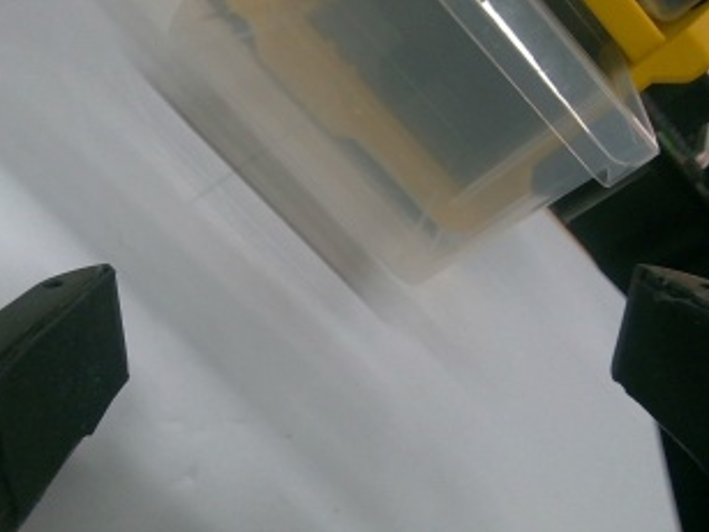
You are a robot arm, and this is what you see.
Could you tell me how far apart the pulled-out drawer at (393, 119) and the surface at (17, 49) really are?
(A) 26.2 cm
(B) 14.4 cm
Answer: (B) 14.4 cm
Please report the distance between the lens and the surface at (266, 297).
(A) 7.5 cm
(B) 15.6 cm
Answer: (B) 15.6 cm
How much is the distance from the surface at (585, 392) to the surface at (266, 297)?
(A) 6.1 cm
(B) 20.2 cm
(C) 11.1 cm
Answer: (B) 20.2 cm
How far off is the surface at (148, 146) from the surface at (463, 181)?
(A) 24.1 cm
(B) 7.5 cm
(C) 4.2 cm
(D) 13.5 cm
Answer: (D) 13.5 cm
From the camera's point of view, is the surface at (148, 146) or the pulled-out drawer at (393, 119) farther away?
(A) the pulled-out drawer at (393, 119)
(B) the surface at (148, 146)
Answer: (A) the pulled-out drawer at (393, 119)
